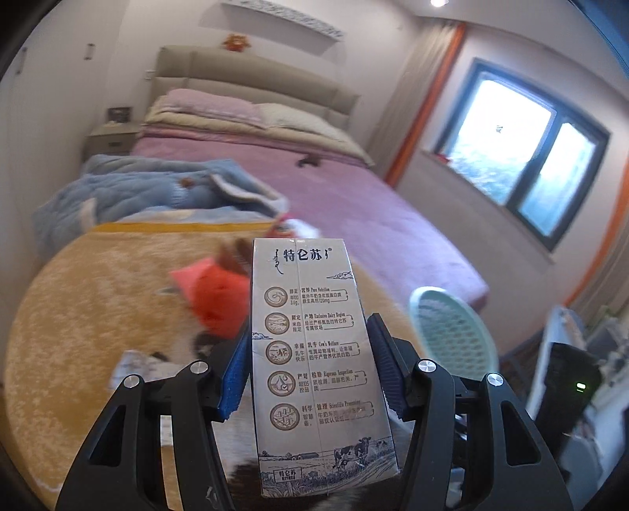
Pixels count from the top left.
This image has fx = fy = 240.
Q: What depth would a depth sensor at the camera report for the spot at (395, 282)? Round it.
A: approx. 78 cm
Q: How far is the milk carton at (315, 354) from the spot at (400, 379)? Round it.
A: approx. 4 cm
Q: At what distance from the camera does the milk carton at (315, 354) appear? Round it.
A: approx. 11 cm
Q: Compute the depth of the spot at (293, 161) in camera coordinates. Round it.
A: approx. 135 cm
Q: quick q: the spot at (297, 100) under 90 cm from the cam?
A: no
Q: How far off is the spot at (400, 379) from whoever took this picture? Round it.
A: approx. 8 cm
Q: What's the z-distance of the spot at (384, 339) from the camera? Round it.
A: approx. 10 cm
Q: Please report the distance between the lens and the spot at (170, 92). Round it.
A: approx. 110 cm
